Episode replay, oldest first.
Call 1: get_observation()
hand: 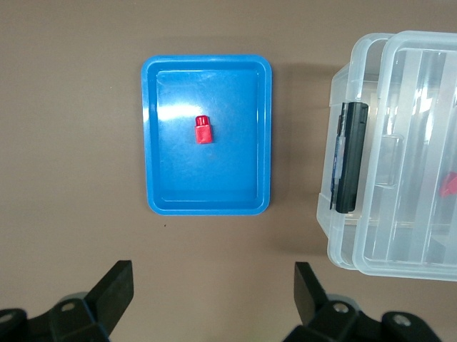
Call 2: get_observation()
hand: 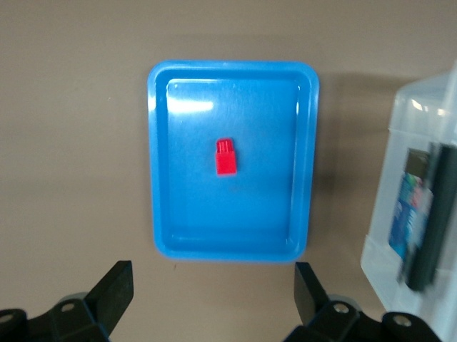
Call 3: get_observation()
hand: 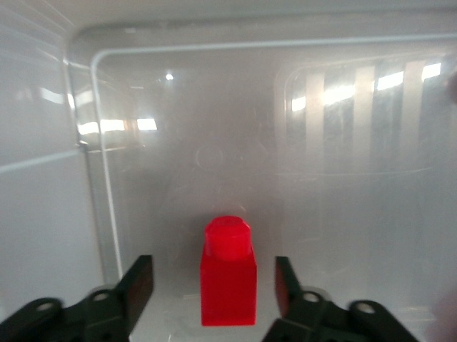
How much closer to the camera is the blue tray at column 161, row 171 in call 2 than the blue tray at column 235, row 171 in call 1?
150mm

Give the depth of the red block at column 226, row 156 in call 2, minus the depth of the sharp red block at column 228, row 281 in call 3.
295mm

